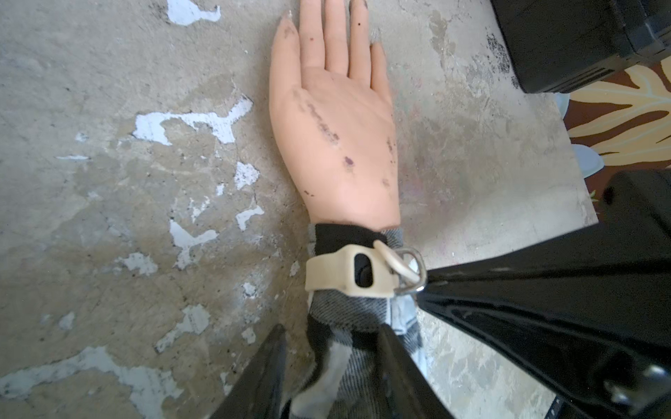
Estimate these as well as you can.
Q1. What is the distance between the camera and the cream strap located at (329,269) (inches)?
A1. 4.2

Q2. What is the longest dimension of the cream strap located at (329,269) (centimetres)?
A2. 5.6

